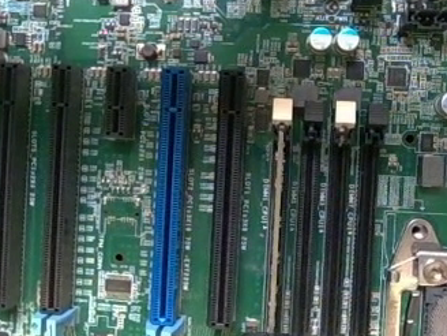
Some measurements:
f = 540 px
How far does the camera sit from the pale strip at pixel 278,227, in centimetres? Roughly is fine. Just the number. 19
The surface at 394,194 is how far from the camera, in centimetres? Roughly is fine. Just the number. 19
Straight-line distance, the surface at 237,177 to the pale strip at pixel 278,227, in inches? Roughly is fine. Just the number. 1
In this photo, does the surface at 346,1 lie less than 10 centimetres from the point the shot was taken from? no
